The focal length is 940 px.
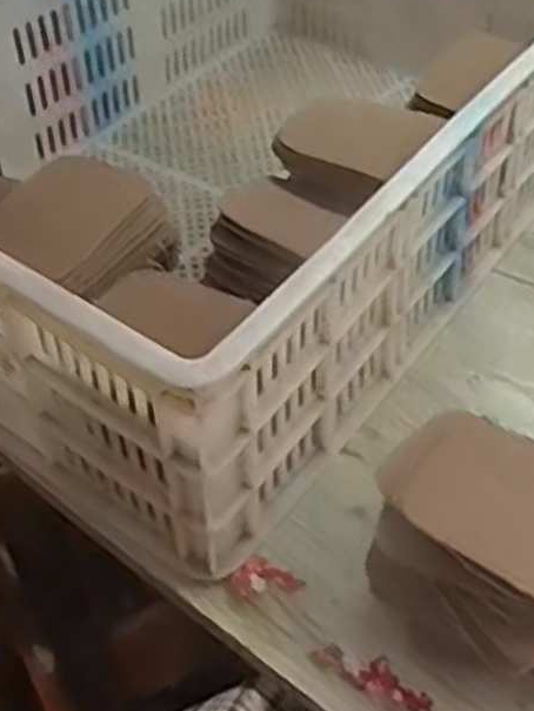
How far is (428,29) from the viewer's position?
3.112 feet

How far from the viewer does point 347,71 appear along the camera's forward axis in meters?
0.99

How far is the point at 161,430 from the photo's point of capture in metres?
0.49

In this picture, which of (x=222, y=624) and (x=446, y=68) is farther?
(x=446, y=68)

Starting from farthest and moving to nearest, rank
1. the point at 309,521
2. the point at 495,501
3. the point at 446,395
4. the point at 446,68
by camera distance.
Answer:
the point at 446,68 > the point at 446,395 > the point at 309,521 > the point at 495,501

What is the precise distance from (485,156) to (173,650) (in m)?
0.61

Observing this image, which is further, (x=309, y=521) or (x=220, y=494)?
(x=309, y=521)

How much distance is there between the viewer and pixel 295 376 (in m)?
0.54

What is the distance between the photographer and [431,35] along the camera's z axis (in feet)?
3.10

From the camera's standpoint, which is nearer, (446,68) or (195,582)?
(195,582)

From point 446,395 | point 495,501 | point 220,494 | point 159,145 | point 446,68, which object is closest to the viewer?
point 495,501

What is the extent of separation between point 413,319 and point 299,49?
472 millimetres

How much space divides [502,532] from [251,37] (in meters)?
0.76

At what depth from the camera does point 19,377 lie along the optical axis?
58.0 centimetres

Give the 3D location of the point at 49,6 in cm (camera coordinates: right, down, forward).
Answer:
(-19.3, -31.0, 80.3)

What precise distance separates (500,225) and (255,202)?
0.24 metres

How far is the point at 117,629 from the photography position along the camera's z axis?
990mm

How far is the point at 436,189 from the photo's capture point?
62.5 cm

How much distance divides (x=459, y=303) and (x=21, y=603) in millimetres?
545

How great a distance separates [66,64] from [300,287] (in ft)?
1.59

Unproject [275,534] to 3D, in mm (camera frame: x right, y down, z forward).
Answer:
(6, 109, 598)

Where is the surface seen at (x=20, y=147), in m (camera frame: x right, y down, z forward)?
(-0.230, -0.195, 0.860)

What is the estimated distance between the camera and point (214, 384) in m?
0.45
